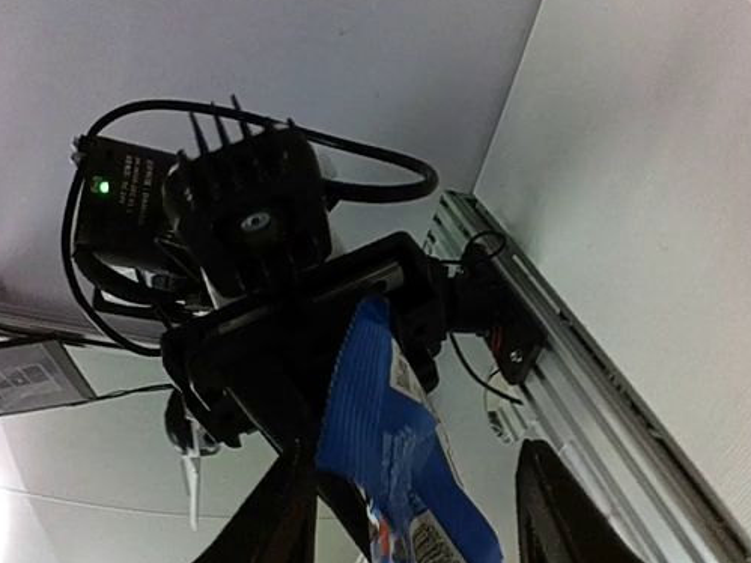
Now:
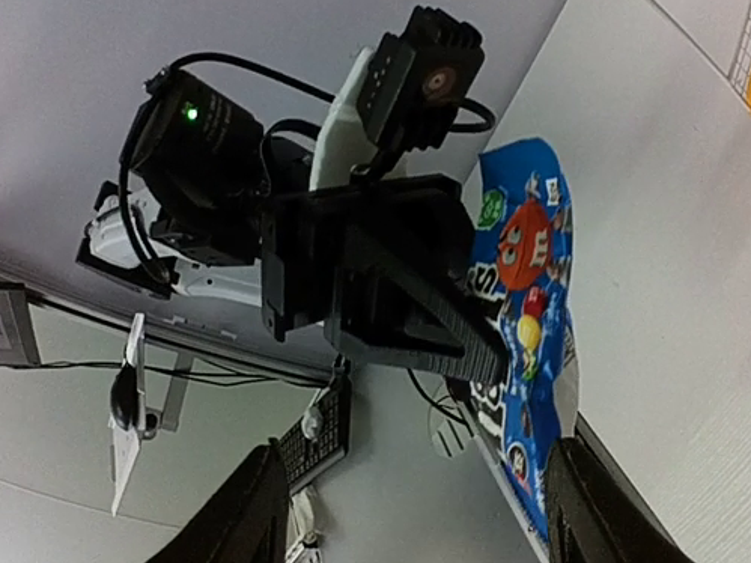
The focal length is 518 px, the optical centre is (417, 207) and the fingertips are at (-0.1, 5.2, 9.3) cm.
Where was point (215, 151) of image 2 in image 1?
[141, 221]
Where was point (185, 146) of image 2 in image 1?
[106, 225]
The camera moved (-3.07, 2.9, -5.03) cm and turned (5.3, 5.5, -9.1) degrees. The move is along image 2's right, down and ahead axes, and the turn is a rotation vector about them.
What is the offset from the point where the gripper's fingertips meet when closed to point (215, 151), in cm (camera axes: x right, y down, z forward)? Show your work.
Match in image 1: (141, 221)
Lens distortion: too large to triangulate
Depth ≈ 23.4 cm
Right of the camera ≈ -9.6 cm
Down from the camera ≈ -2.7 cm
Offset = (right, down, depth) - fingertips = (-9.6, -2.7, 23.4) - (-0.1, 5.2, 9.3) = (-9.5, -7.9, 14.1) cm
Would closing now pinch that exact spot? no
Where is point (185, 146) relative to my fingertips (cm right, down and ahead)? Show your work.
Match in image 1: (106, 225)
Lens distortion: too large to triangulate
Depth ≈ 22.4 cm
Right of the camera ≈ -10.8 cm
Down from the camera ≈ -2.8 cm
Offset = (right, down, depth) - fingertips = (-10.8, -2.8, 22.4) - (-0.1, 5.2, 9.3) = (-10.7, -8.0, 13.1) cm
Would closing now pinch that exact spot? no
